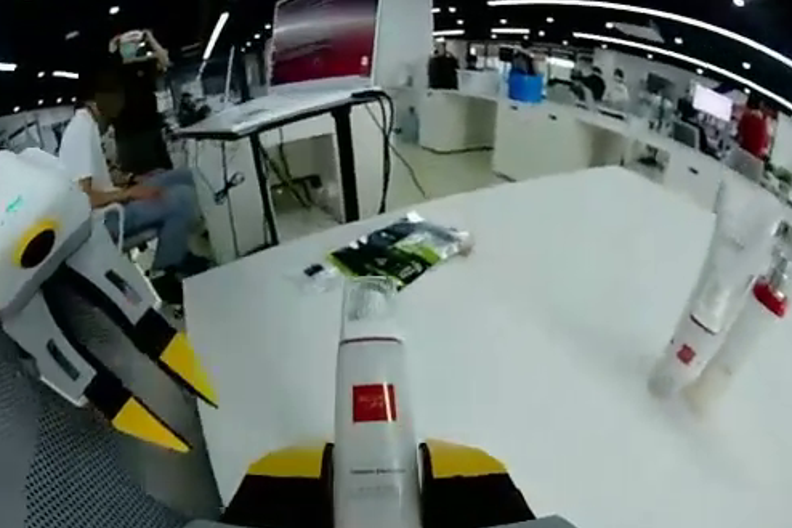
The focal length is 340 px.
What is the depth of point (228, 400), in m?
0.244
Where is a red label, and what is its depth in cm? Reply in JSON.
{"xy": [371, 398], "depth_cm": 11.4}
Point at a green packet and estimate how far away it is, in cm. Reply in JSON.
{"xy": [403, 249], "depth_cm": 40.4}
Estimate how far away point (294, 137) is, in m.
1.647
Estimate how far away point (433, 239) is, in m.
0.418
